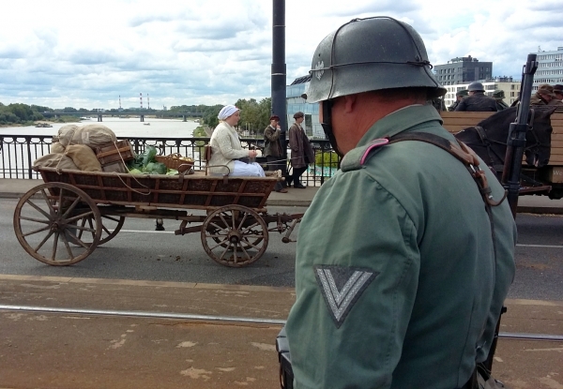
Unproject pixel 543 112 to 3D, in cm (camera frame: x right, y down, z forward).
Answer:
(383, -120, 875)

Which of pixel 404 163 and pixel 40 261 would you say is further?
pixel 40 261

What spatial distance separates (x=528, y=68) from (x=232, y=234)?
4.79 m

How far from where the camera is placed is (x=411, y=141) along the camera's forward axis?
152 cm

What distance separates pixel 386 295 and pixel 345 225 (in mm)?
178

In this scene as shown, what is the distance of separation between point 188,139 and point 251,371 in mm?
10969

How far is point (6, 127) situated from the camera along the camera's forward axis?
58.8ft

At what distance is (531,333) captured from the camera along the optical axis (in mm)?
4496

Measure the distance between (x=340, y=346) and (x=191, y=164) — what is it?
20.8 ft

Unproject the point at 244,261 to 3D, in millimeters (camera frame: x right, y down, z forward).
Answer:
(-463, 833, 7500)

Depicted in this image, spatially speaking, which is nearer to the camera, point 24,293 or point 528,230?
point 24,293

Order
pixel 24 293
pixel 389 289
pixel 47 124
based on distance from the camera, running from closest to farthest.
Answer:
pixel 389 289 → pixel 24 293 → pixel 47 124

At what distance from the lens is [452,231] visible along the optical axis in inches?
55.2

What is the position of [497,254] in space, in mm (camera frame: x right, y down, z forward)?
(591, 164, 1640)

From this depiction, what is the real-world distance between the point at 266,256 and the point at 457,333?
674 cm

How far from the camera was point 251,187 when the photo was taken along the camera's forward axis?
7.28 meters

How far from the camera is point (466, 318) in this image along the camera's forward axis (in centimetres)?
147

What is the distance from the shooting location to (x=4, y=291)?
17.5 ft

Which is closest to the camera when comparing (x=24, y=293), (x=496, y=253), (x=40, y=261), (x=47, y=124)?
(x=496, y=253)

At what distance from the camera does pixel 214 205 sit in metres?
7.41

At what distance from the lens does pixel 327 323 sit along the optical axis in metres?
1.33

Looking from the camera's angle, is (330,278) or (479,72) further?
(479,72)

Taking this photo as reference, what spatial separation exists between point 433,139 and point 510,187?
67.1 inches
